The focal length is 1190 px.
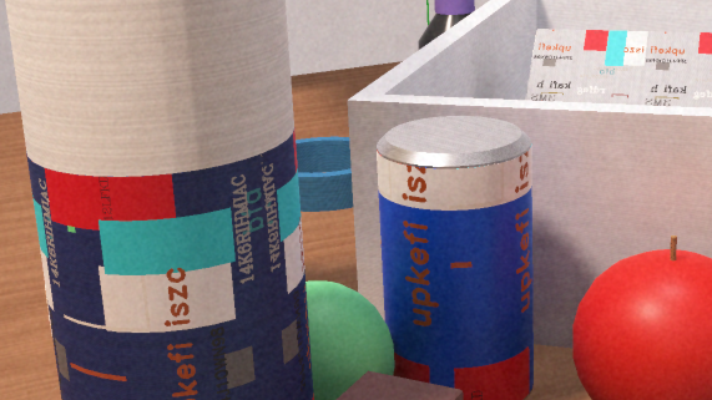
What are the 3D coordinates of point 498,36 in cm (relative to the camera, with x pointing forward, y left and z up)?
(79.3, -9.5, 11.0)

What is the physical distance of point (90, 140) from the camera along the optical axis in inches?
14.15

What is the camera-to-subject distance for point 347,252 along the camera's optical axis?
2.341ft

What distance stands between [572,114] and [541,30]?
0.218 metres

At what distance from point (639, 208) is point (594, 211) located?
0.021 metres

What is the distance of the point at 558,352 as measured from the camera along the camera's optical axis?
575mm

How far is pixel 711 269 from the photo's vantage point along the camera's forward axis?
0.474 m

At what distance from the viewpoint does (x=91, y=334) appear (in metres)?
0.384

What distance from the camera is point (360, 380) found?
443 millimetres

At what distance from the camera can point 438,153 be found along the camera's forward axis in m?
0.478

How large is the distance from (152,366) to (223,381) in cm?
2.3

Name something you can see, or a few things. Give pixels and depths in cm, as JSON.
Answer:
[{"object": "can", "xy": [459, 257], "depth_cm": 48.7}]

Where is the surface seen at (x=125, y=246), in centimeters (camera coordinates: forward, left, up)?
(36.9, 7.1, -1.4)

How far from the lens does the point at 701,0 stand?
0.855m
